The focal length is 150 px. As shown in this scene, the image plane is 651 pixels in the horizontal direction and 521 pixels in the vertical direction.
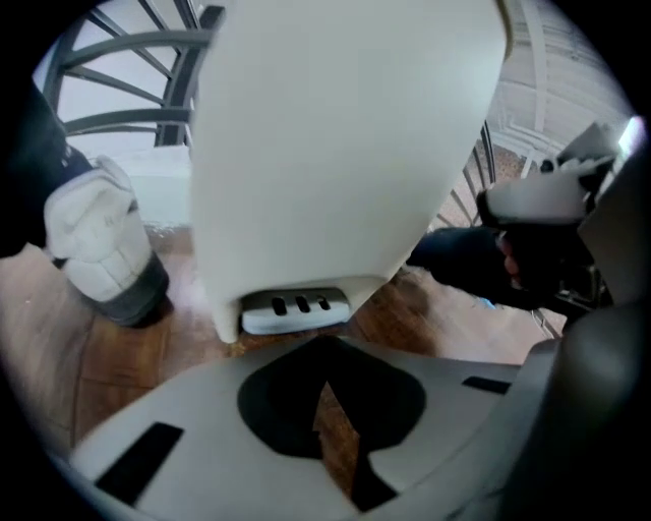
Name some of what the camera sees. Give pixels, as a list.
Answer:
- cream plastic trash bin [327, 153]

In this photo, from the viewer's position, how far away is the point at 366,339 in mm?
231
